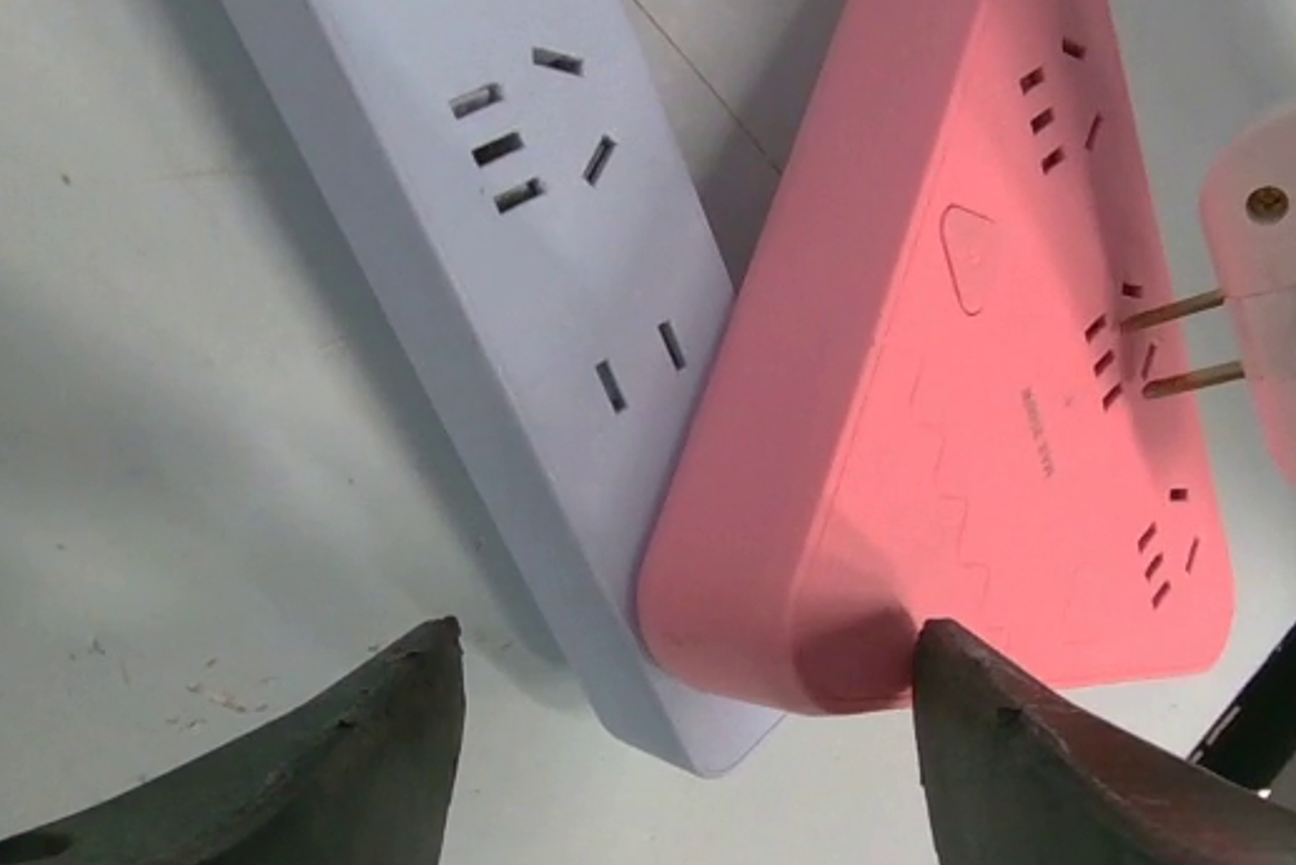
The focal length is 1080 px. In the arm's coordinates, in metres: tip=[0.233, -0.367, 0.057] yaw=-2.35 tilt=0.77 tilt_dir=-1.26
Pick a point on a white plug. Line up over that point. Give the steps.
White plug: at (442, 43)
Where the gripper would land: (685, 645)
Error right in the picture ≈ -0.028 m
Error up in the picture ≈ 0.078 m
Picture right, in the arm's axes = (cos(yaw), sin(yaw)) = (cos(-2.35), sin(-2.35)) = (-0.703, -0.711)
Picture up, in the arm's axes = (-sin(yaw), cos(yaw)) = (0.711, -0.703)
Move = error right × picture right + error up × picture up = -0.028 × (-0.703, -0.711) + 0.078 × (0.711, -0.703) = (0.075, -0.035) m
New position = tip + move = (0.233, -0.367) + (0.075, -0.035) = (0.308, -0.402) m
Length of the move = √(0.075² + (-0.035)²) = 0.083 m
Already lined up (within 0.02 m)? 0.083 ≥ 0.02, so no
